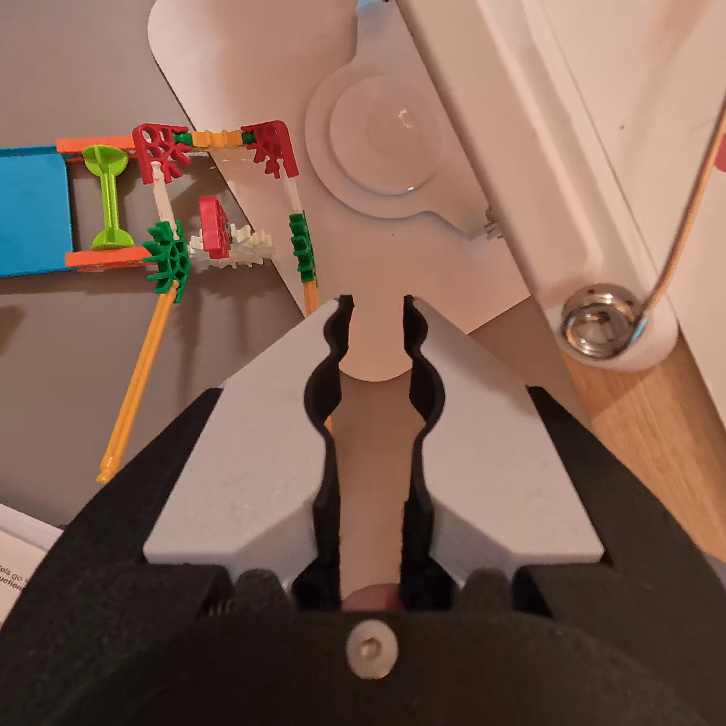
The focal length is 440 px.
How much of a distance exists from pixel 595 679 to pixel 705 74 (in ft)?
0.276

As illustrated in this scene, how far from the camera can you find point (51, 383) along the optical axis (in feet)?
0.705

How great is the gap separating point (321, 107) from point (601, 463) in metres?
0.221

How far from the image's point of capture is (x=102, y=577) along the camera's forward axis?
6.2 cm

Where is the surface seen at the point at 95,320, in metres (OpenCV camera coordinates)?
(-0.129, -0.021, 0.217)

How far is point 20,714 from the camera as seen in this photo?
5.0 cm

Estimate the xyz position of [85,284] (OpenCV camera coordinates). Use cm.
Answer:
(-13.3, -3.9, 21.6)

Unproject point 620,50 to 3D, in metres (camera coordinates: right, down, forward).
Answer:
(0.042, -0.051, 0.068)

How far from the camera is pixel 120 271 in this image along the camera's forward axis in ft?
0.717

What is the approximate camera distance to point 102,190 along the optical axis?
206 mm

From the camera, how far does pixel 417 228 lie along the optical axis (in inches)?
9.42

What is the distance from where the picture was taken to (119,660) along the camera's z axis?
0.051m

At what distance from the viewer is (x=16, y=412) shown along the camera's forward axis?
21.3 cm

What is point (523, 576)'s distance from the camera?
0.063m

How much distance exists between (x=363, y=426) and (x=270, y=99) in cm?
17.8
